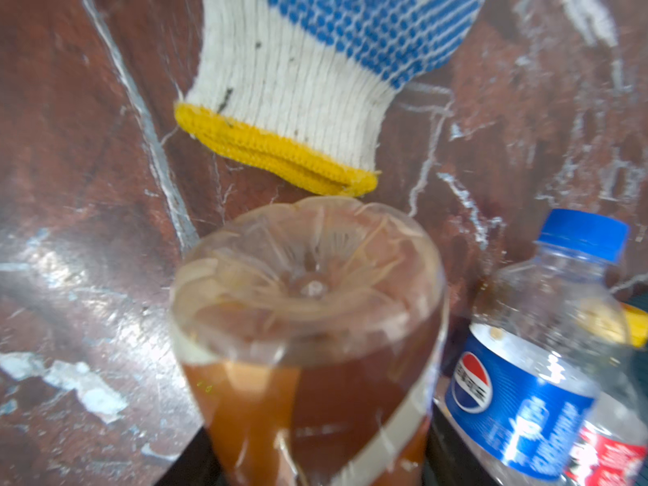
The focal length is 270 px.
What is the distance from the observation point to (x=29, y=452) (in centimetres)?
10.6

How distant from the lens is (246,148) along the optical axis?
0.313 ft

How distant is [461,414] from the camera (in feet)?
0.46

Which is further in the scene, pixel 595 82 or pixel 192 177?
pixel 595 82

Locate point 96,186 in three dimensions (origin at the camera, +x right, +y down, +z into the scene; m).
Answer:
(-0.076, -0.018, 0.092)

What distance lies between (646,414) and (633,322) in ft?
0.16

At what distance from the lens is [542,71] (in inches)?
5.45

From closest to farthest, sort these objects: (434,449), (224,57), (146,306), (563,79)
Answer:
(434,449) < (224,57) < (146,306) < (563,79)

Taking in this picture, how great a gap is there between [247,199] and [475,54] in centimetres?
12.0

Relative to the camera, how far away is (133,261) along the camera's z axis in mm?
101

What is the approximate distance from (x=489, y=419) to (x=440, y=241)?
0.269 feet

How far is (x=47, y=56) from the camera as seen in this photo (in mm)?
81

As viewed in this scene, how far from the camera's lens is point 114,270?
0.328ft

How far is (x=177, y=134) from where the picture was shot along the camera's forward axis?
96 mm

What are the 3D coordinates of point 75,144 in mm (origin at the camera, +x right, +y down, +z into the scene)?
(-79, -29, 88)

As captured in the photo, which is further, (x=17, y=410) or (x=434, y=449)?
(x=17, y=410)

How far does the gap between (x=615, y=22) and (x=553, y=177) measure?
8.1 cm

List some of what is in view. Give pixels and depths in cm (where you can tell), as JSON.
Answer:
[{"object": "brown-wrapped bottle", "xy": [309, 336]}, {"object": "blue-dotted glove", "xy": [318, 84], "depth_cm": 9.7}]
